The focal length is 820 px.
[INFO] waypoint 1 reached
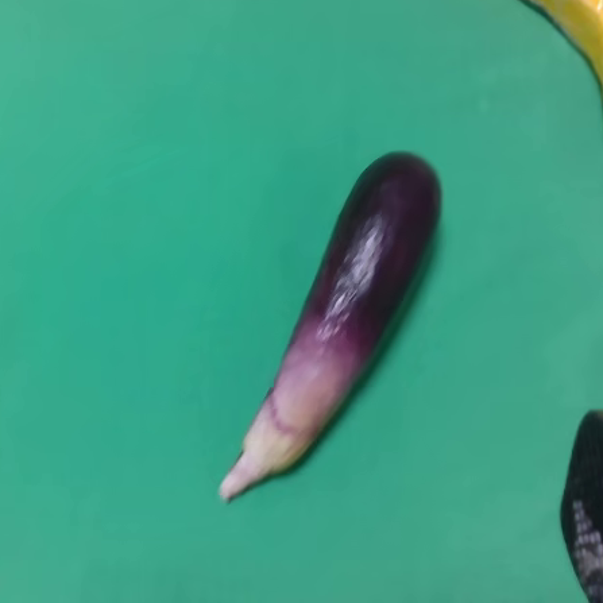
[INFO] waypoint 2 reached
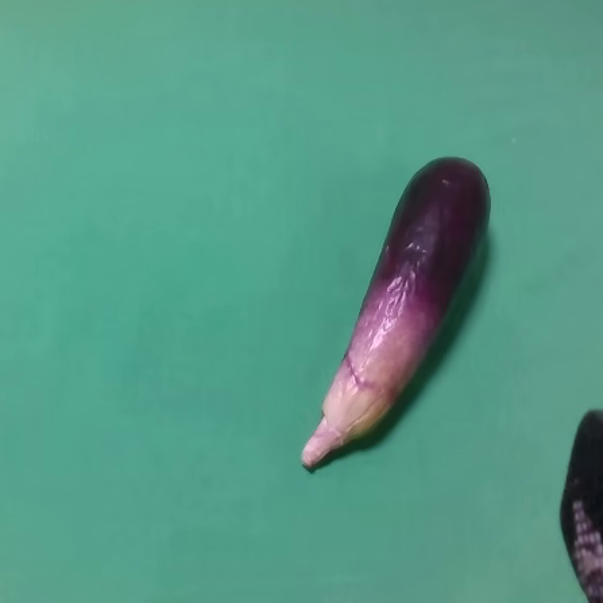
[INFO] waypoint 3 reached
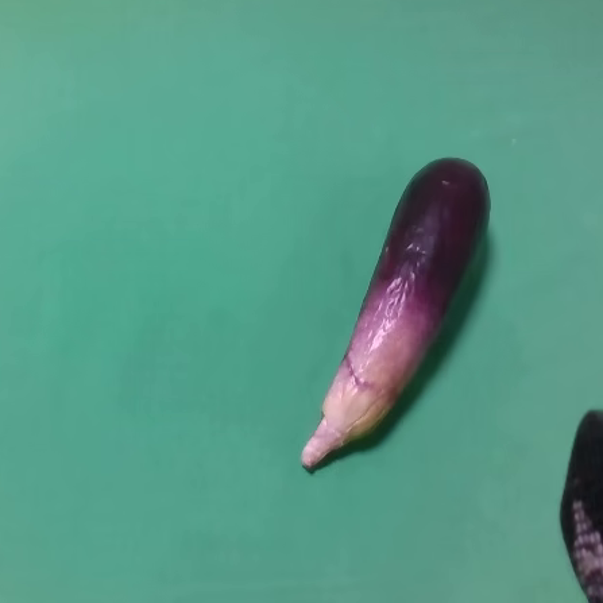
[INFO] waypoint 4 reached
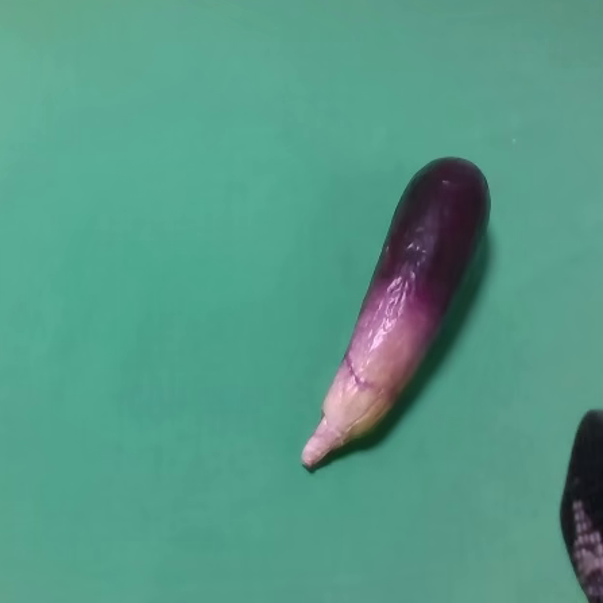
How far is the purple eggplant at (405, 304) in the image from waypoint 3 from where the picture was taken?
35.7 cm
